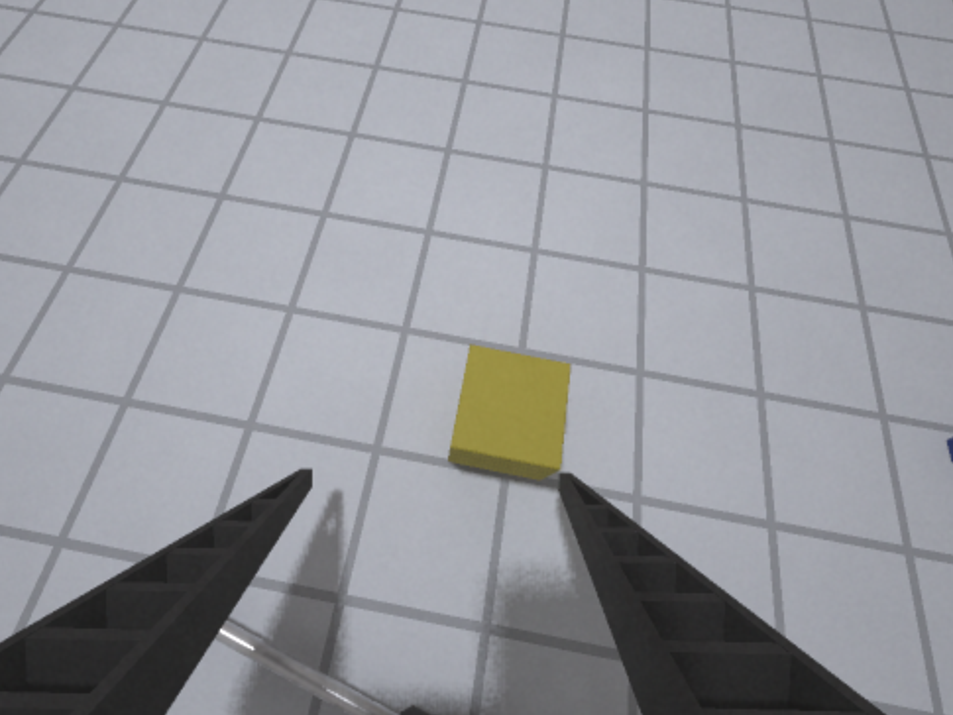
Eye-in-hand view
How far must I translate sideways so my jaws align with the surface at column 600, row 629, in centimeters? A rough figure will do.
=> 6 cm to the right
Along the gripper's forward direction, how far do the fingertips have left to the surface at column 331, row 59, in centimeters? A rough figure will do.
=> 14 cm
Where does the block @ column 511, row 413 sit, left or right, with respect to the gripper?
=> right
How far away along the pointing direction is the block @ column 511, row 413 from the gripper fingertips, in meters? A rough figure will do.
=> 0.01 m
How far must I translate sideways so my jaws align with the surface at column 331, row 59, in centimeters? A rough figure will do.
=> 7 cm to the left
